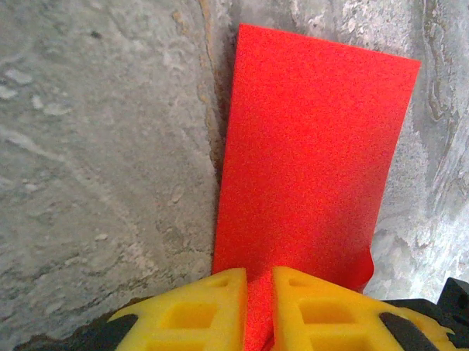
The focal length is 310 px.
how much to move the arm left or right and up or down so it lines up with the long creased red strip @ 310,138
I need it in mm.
Right 16 mm, up 40 mm.
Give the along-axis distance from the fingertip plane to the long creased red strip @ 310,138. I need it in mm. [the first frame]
19 mm.
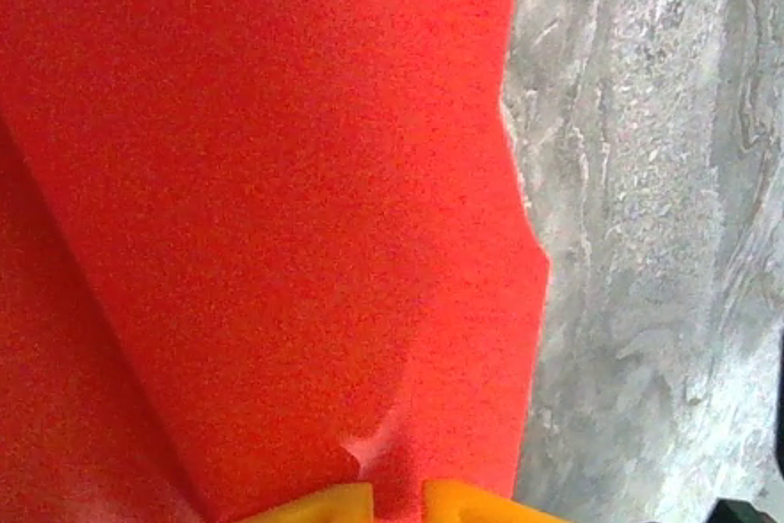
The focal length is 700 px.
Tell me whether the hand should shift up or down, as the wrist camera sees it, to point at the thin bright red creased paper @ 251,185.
Up.
